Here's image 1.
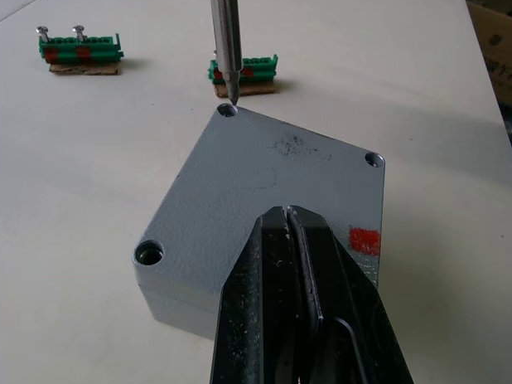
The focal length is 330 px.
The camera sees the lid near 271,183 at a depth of 11.5 centimeters.
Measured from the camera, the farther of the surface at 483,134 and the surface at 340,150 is the surface at 483,134.
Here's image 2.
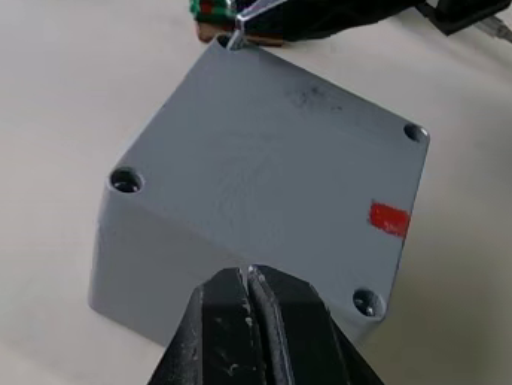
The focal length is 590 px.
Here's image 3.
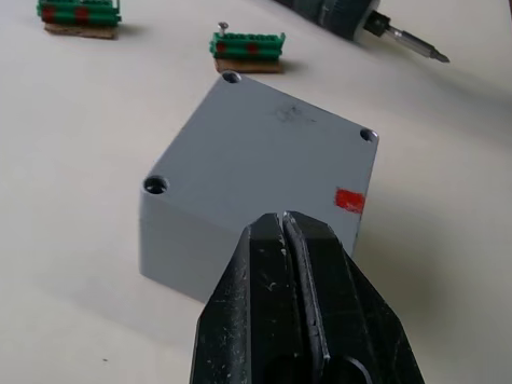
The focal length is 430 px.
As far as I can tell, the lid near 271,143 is 16.3 centimeters from the camera.
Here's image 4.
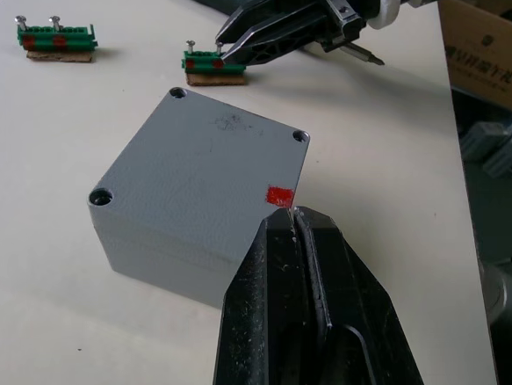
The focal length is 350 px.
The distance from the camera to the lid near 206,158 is 14.6 centimeters.
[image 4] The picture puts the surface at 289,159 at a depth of 15.3 centimeters.
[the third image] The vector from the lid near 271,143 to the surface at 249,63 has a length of 13.2 centimeters.
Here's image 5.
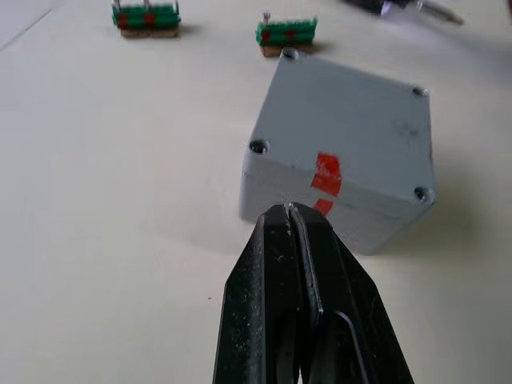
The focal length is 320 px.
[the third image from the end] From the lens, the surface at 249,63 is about 27.7 centimeters away.
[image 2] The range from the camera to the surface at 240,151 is 15.6 centimeters.
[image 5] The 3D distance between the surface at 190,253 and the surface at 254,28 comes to 20.1 centimeters.
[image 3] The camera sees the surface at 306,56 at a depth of 30.4 centimeters.
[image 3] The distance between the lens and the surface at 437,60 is 34.6 centimeters.
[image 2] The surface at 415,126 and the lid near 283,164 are 4.9 centimeters apart.
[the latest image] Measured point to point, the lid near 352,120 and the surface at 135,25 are 19.0 centimeters apart.
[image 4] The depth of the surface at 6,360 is 13.6 centimeters.
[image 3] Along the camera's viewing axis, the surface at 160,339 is 16.1 centimeters out.
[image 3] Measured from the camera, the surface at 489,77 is 34.9 centimeters away.
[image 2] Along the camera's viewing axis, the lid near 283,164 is 15.8 centimeters out.
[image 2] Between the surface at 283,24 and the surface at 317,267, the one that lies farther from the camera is the surface at 283,24.
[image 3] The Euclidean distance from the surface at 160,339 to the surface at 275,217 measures 9.0 centimeters.
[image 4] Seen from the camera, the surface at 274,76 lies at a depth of 28.1 centimeters.
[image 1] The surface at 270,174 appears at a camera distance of 11.7 centimeters.
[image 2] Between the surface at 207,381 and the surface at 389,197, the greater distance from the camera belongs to the surface at 389,197.
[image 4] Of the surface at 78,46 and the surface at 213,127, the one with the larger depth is the surface at 78,46.
